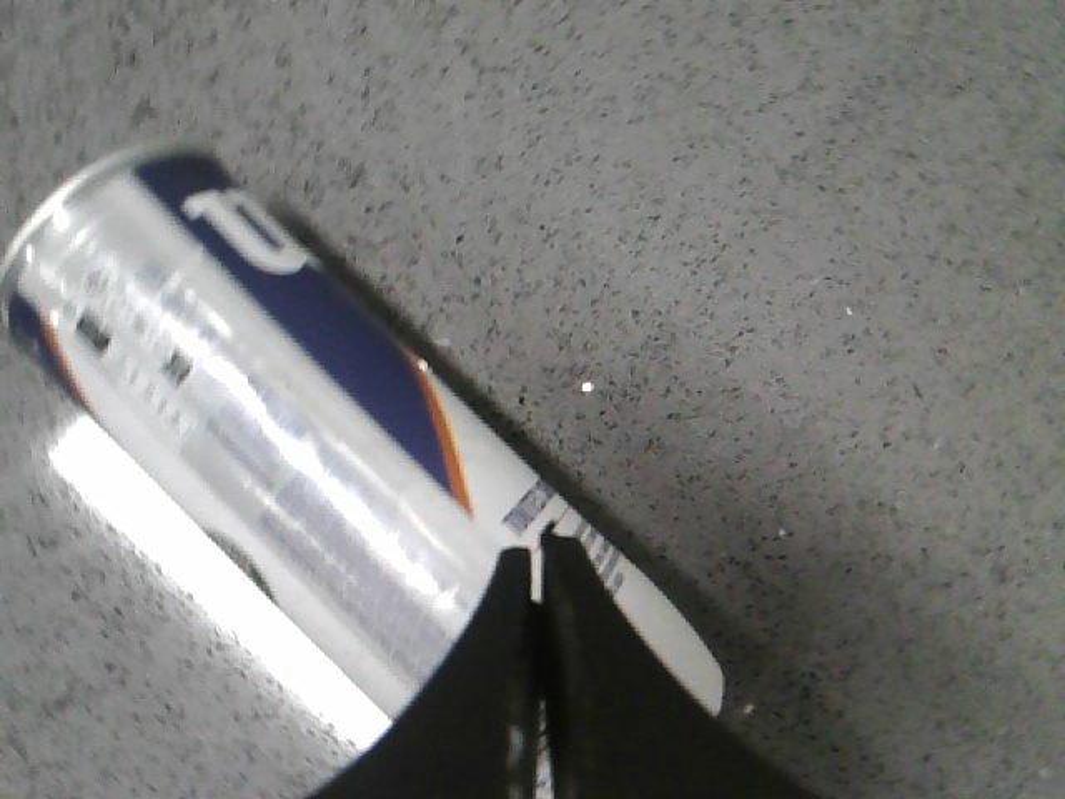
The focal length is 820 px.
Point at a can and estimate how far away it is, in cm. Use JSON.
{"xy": [312, 441], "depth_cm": 20.0}
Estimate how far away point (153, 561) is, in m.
0.260
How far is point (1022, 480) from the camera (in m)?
0.289
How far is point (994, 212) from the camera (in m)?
0.309
